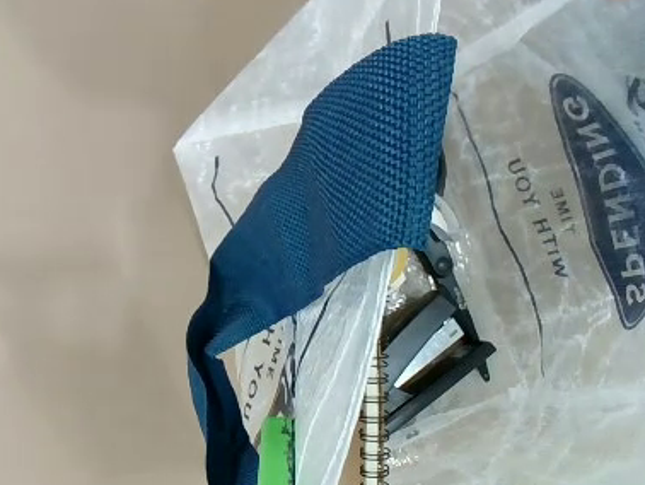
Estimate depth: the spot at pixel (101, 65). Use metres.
Approximately 0.397 metres.
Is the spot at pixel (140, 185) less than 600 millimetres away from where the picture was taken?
yes
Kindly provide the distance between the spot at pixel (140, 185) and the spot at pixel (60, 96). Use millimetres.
Around 85 millimetres.
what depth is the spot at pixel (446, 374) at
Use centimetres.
It's roughly 41.9 centimetres from the lens.
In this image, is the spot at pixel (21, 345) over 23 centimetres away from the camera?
yes
